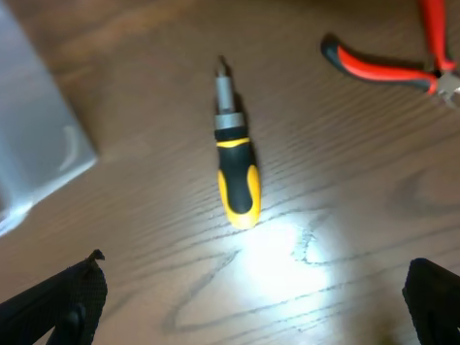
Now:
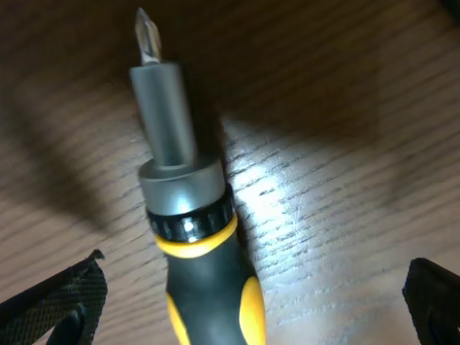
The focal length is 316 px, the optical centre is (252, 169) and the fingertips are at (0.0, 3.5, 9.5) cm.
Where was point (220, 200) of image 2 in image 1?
[242, 126]
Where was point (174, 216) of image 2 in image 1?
[223, 129]
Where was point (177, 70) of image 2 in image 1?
[228, 80]
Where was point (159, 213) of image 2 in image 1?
[219, 128]
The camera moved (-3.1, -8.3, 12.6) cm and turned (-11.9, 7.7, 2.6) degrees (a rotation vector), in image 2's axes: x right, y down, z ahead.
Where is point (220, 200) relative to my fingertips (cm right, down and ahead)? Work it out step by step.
In image 1: (242, 126)
Lens distortion: small
With the camera's turn undone = (242, 126) rotated by (11.9, -7.7, -2.6) degrees = (194, 56)
Shift in y = 56 - 200 = -144 px
Pixels from centre = 56 - 169 = -113 px
Depth = (focal length * move down - pixels from centre * move ahead) / shift = (316 * (-8.3) - (-113) * 12.6) / (-144) = (-2622.8 - (-1423.8)) / (-144) = -1199 / (-144) = 8.3 cm
Right of the camera = (x - centre x) * depth / focal length = (220 - 252) * 8.3 / 316 = -0.8 cm
Down from the camera = (y - centre y) * depth / focal length = (200 - 169) * 8.3 / 316 = 0.8 cm
Offset = (right, down, depth) - fingertips = (-0.8, 0.8, 8.3) - (0.0, 3.5, 9.5) = (-0.8, -2.7, -1.2) cm
Between the fingers? no
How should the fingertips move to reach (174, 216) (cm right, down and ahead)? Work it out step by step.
In image 1: (223, 129)
Lens distortion: small
With the camera's turn undone = (223, 129) rotated by (11.9, -7.7, -2.6) degrees = (173, 60)
Shift in y = 60 - 216 = -156 px
Pixels from centre = 60 - 169 = -109 px
Depth = (focal length * move down - pixels from centre * move ahead) / shift = (316 * (-8.3) - (-109) * 12.6) / (-156) = (-2622.8 - (-1373.4)) / (-156) = -1249.4 / (-156) = 8.0 cm
Right of the camera = (x - centre x) * depth / focal length = (174 - 252) * 8.0 / 316 = -2.0 cm
Down from the camera = (y - centre y) * depth / focal length = (216 - 169) * 8.0 / 316 = 1.2 cm
Offset = (right, down, depth) - fingertips = (-2.0, 1.2, 8.0) - (0.0, 3.5, 9.5) = (-2.0, -2.3, -1.5) cm
Between the fingers? no
